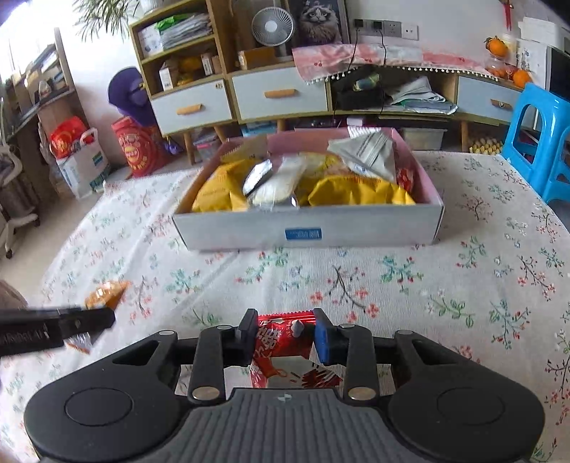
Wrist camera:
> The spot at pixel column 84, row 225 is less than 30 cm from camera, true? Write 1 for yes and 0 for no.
0
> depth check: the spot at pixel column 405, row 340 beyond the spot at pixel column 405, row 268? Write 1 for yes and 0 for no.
0
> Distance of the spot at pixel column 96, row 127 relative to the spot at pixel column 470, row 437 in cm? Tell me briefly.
~198.8 cm
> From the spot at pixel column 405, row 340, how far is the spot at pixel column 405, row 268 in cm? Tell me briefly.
Roughly 14.7 cm in a straight line.
